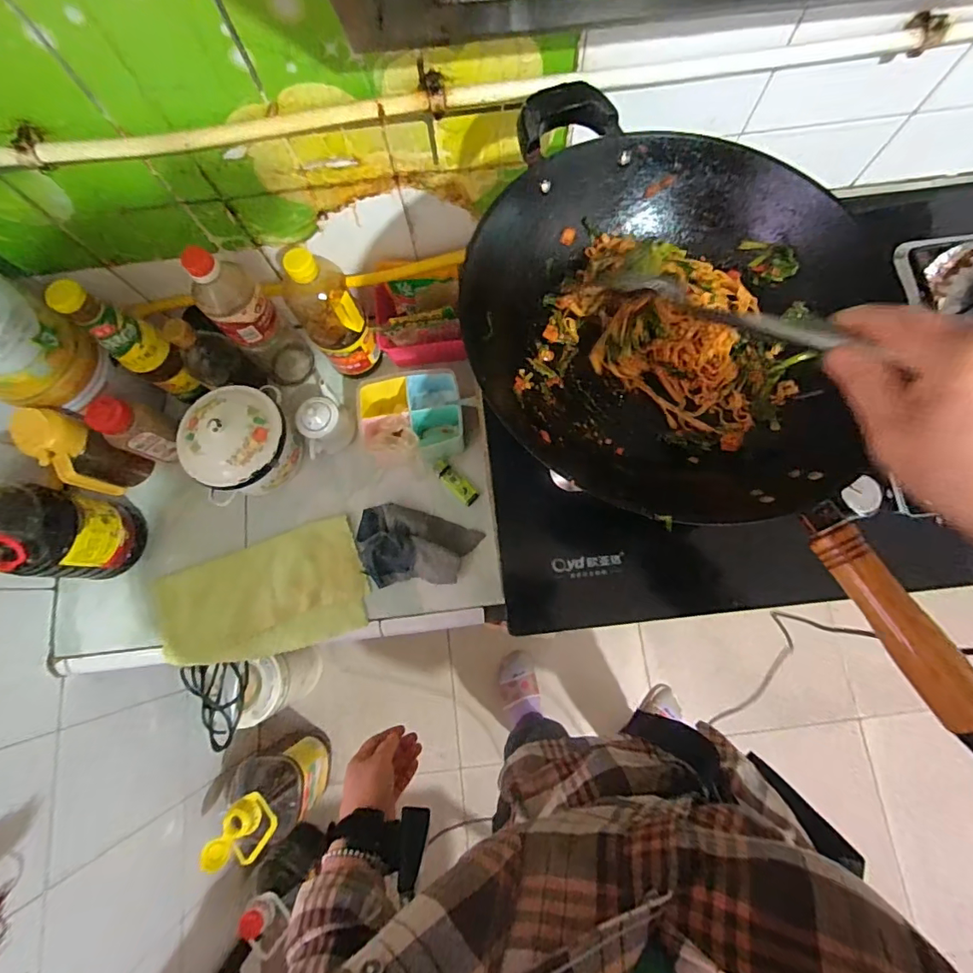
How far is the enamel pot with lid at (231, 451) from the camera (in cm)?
73.0
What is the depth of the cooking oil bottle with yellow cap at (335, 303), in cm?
69.5
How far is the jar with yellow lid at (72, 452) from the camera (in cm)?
69.7
